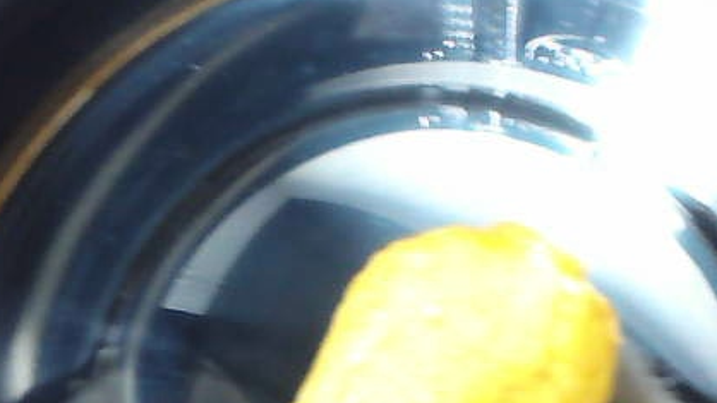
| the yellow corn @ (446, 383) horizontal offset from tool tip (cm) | right 1.0 |
